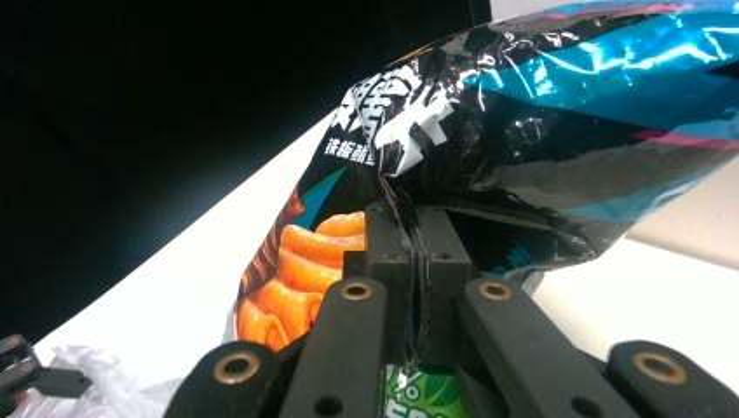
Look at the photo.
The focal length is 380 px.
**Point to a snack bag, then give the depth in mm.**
(525, 131), 82 millimetres

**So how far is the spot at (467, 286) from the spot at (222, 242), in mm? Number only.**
394

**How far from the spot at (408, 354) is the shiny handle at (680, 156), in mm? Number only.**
not in frame

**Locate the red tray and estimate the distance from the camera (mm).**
not in the image

